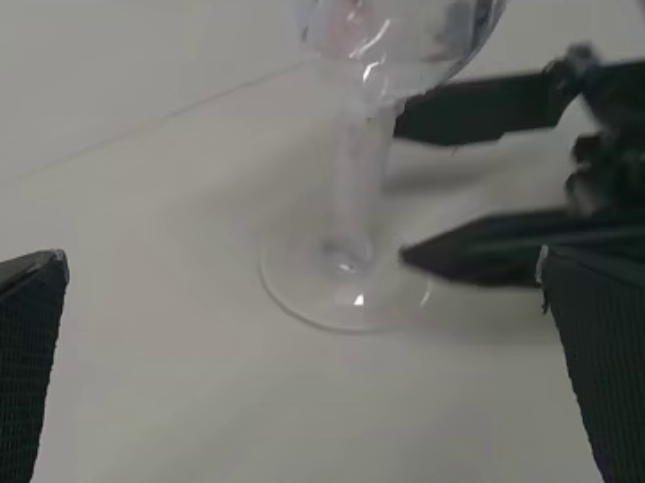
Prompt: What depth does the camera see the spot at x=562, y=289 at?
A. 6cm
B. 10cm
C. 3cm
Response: B

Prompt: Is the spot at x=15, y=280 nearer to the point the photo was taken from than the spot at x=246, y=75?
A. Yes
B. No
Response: A

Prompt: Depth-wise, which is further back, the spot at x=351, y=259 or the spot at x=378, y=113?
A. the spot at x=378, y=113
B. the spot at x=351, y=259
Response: B

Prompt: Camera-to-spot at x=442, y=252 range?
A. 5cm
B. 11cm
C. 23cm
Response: C

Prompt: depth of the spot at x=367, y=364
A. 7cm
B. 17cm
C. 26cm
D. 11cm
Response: C

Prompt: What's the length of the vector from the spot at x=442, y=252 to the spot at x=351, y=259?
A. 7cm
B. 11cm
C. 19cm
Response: A

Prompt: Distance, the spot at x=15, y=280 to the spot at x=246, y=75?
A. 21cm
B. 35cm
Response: B

